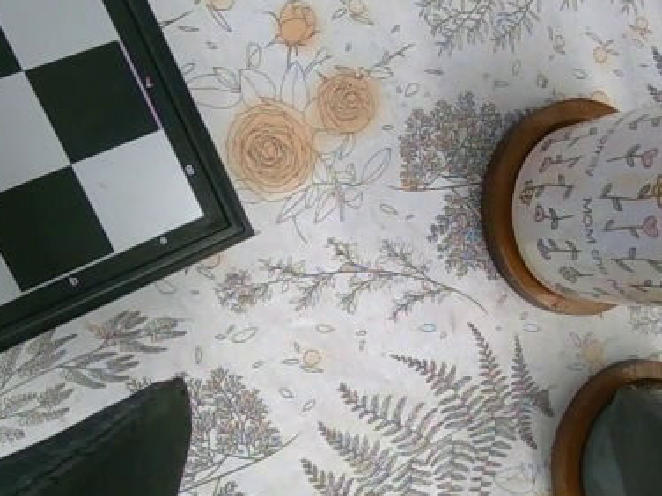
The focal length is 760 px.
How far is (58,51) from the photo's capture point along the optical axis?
28.9 cm

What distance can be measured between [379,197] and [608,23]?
0.532 feet

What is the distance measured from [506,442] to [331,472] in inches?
3.67

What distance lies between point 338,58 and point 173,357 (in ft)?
0.490

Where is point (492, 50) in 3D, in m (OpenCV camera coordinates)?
(0.079, -0.096, 0.372)

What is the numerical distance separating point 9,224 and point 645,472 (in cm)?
23.5

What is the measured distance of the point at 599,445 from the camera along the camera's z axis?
0.368m

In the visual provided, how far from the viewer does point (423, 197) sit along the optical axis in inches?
14.12

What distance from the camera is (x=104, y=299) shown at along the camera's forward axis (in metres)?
0.293

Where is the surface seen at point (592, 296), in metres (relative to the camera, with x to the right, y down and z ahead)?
(0.121, 0.022, 0.338)

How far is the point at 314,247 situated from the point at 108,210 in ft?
0.295

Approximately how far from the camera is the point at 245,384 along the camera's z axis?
32.9 centimetres

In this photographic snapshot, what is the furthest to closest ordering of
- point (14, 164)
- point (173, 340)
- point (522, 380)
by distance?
point (522, 380)
point (173, 340)
point (14, 164)

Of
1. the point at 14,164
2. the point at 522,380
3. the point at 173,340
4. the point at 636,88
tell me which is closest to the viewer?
the point at 14,164

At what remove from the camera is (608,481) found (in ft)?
1.174

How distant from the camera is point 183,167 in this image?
30.3 centimetres

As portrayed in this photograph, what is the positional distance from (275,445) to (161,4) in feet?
0.623

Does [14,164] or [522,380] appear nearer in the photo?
[14,164]

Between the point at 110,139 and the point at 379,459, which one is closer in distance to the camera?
the point at 110,139

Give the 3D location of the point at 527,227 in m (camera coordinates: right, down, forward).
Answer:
(0.092, -0.009, 0.347)

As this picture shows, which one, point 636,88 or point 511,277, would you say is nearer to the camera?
point 511,277

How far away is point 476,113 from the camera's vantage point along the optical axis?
14.49 inches

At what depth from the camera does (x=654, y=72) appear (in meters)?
0.405
